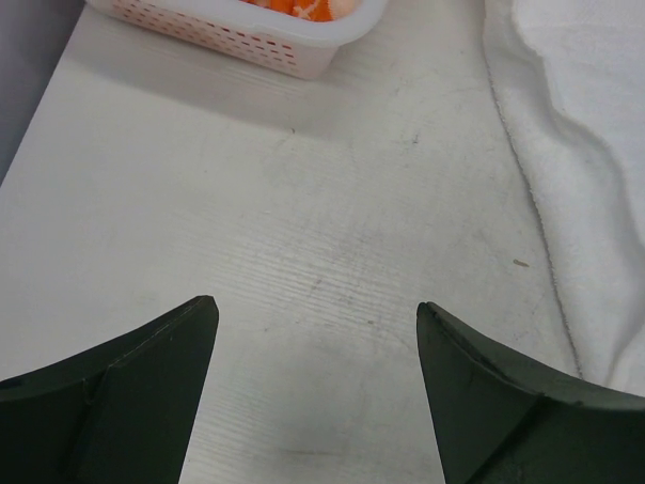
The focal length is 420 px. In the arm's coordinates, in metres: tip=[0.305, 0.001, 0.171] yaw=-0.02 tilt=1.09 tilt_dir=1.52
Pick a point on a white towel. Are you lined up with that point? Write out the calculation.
White towel: at (581, 68)
Spot straight below the gripper: (311, 328)
Offset right in the image ≈ 0.221 m
Offset up in the image ≈ 0.217 m
Image right, in the arm's axes = (cos(yaw), sin(yaw)) = (cos(-0.02), sin(-0.02)) = (1.000, -0.020)
Image up, in the arm's axes = (-sin(yaw), cos(yaw)) = (0.020, 1.000)
Move = offset right × image right + offset up × image up = 0.221 × (1.000, -0.020) + 0.217 × (0.020, 1.000) = (0.225, 0.213) m
New position = tip + move = (0.305, 0.001) + (0.225, 0.213) = (0.530, 0.214) m
Length of the move = √(0.225² + 0.213²) = 0.310 m
Lined up (within 0.02 m)? 0.310 ≥ 0.02, so no
